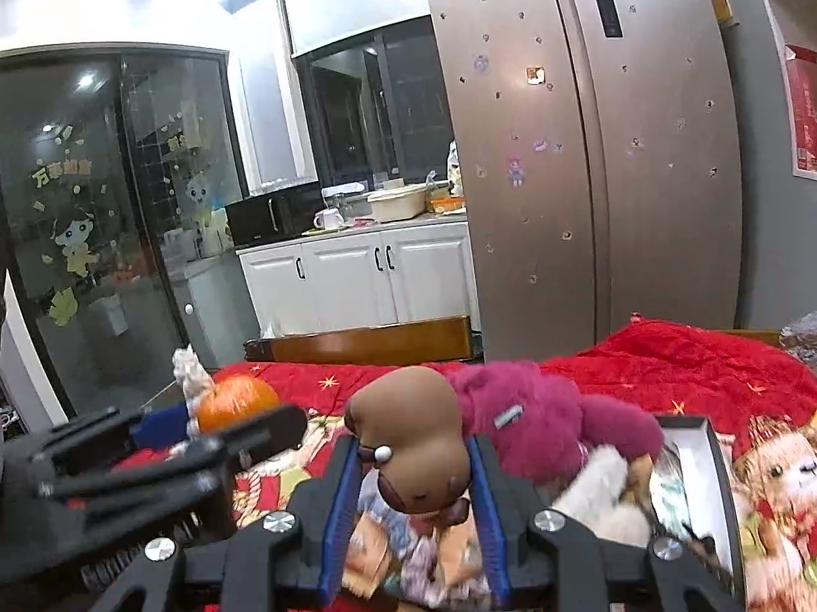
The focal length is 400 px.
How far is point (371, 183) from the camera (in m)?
2.123
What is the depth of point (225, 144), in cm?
207.0
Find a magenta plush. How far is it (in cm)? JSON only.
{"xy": [544, 441], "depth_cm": 25.1}
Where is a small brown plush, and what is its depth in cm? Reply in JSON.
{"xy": [405, 420], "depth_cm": 10.9}
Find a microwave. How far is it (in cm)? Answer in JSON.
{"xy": [278, 216], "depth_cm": 188.5}
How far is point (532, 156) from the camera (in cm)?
105.6
